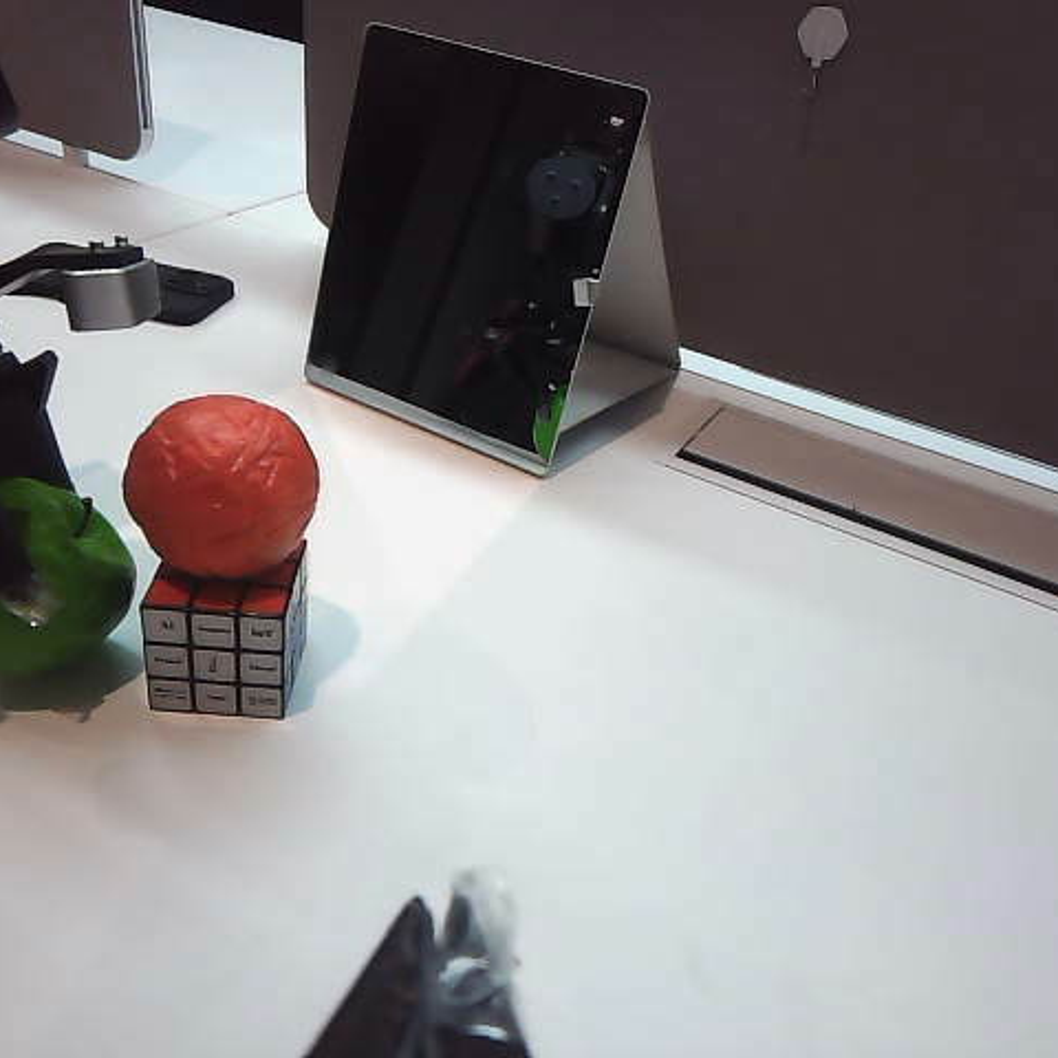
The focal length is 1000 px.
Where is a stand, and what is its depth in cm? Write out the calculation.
Location: (483, 243)
Edges: (462, 444), (552, 64)
Apparent size = √((552 − 462)² + (444 − 64)²) = 391 px
Actual size ≈ 23.2 cm
Depth = focal length × actual size ÷ apparent size = 1000 × 23.2 ÷ 391 = 59.3 cm
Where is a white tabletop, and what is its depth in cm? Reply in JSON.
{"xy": [746, 750], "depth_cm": 45.9}
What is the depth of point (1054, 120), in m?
0.597
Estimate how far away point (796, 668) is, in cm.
51.1
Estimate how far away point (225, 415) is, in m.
0.396
